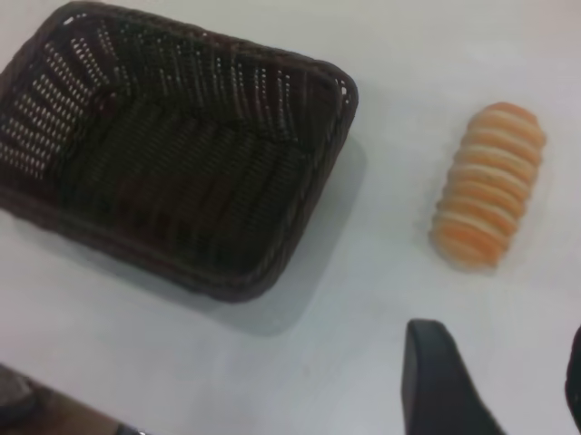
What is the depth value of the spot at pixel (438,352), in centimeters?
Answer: The camera is 11 cm from the spot at pixel (438,352).
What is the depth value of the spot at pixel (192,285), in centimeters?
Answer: The camera is 37 cm from the spot at pixel (192,285).
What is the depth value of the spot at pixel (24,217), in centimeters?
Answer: The camera is 41 cm from the spot at pixel (24,217).
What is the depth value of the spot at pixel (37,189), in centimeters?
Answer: The camera is 50 cm from the spot at pixel (37,189).
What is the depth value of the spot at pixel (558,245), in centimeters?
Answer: The camera is 44 cm from the spot at pixel (558,245).
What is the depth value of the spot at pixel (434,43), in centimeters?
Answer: The camera is 54 cm from the spot at pixel (434,43).
